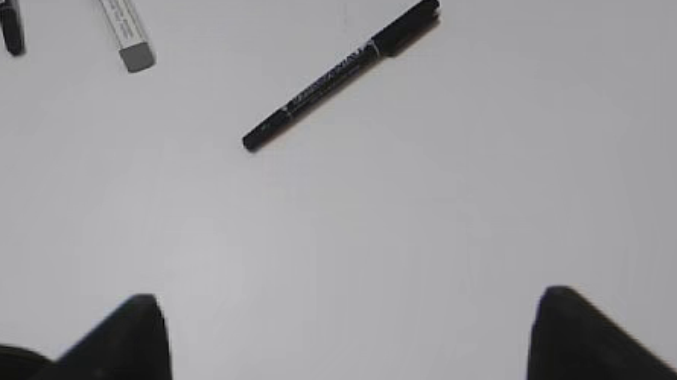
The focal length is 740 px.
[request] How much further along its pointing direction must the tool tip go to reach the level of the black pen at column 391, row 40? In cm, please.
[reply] 30.1 centimetres along the approach axis.
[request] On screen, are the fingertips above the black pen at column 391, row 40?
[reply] No.
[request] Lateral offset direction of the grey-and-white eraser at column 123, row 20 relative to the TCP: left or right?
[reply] The grey-and-white eraser at column 123, row 20? left.
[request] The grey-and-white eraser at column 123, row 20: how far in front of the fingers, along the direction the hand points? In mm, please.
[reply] The grey-and-white eraser at column 123, row 20: 312 millimetres.
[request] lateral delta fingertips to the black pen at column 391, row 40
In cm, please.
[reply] It's 2.6 centimetres right.
